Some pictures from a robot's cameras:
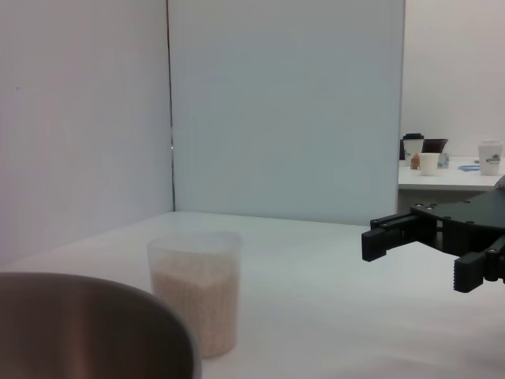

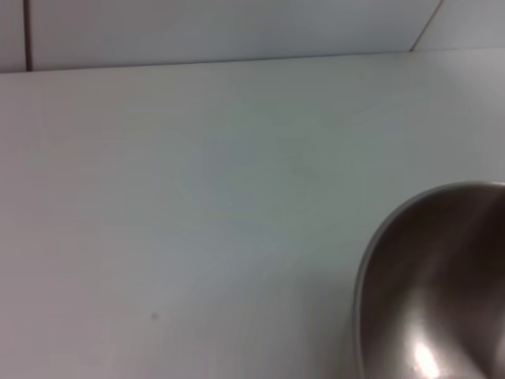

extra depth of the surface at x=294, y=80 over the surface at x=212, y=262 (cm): 15
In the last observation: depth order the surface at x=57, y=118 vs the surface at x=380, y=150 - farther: surface at x=380, y=150
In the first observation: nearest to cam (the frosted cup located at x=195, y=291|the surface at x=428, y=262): frosted cup located at x=195, y=291
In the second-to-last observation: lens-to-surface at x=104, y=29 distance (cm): 70
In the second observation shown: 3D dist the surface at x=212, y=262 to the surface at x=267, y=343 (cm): 6
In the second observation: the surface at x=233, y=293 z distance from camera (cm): 27
